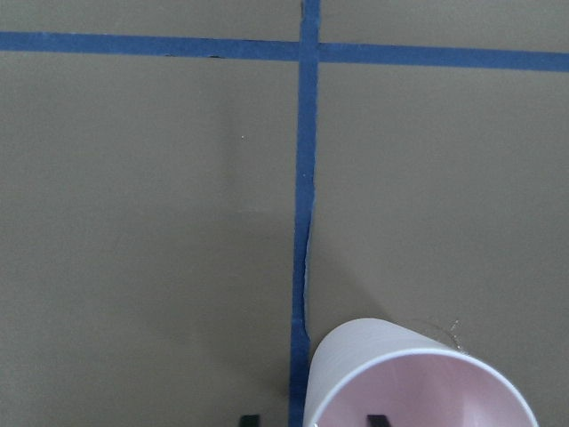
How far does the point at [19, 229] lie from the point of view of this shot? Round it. about 8 inches
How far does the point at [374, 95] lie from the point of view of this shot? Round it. about 8 inches
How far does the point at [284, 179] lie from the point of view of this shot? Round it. about 8 inches
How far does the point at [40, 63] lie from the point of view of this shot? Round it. about 8 inches
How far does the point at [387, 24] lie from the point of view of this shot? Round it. about 8 inches
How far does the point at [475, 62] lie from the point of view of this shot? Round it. about 8 inches
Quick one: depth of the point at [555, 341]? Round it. about 8 inches
